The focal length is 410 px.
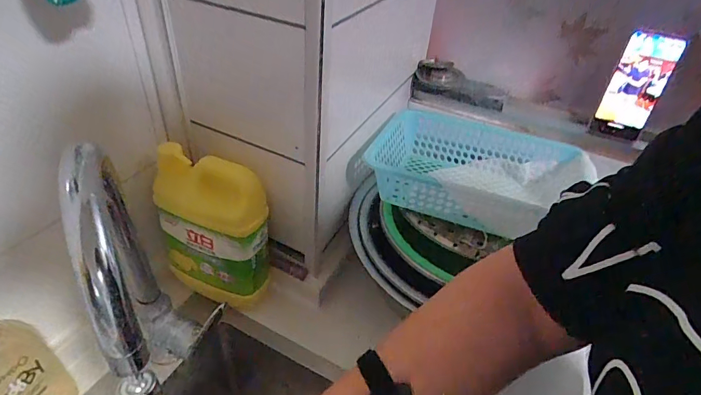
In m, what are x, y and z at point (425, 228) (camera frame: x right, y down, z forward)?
(0.098, 0.041, 0.539)

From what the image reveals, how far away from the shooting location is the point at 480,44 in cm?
77.6

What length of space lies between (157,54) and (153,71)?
20mm

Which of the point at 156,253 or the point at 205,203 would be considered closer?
the point at 205,203

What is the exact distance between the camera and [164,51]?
48.2 cm

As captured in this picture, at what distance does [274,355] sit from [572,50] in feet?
2.06

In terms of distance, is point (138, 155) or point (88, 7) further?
point (138, 155)

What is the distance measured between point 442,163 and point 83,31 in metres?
0.51

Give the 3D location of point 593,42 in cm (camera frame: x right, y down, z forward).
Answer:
(36.8, -23.5, 62.3)

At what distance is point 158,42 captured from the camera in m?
0.47

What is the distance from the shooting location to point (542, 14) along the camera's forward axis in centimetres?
74.8

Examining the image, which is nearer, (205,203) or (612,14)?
(205,203)

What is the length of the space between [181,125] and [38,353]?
295mm

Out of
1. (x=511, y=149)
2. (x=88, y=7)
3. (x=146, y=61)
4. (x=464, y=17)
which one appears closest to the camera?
(x=88, y=7)

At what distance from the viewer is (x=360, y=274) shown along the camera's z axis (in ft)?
2.01

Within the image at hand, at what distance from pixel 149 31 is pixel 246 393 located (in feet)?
1.83

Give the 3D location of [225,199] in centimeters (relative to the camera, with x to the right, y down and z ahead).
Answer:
(-14.7, 0.3, 48.1)

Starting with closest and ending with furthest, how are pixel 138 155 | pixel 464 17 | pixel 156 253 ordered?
pixel 138 155 → pixel 156 253 → pixel 464 17

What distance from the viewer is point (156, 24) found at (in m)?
0.46

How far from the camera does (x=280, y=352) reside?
542 millimetres

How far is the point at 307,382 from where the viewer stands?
1.732ft

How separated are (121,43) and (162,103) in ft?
0.26

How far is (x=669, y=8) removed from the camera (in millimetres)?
574
